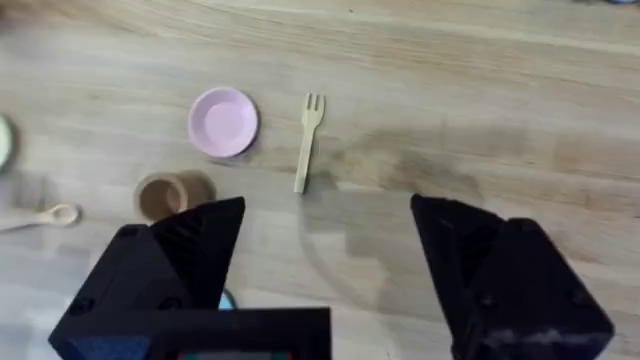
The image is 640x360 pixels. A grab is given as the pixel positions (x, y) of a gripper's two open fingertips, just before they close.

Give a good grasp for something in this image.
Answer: [[208, 158], [239, 86]]

